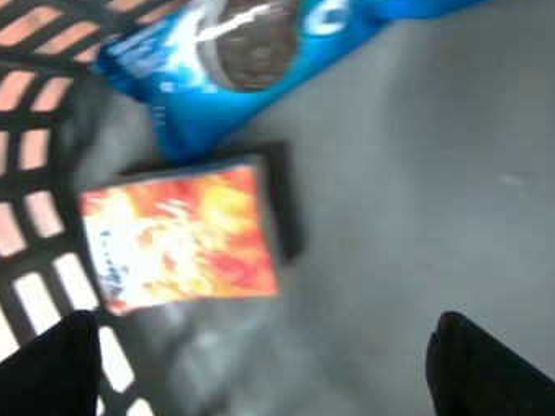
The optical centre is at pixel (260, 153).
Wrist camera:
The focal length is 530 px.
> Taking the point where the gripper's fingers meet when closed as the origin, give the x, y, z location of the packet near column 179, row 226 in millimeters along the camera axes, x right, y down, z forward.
(-30, -5, 109)
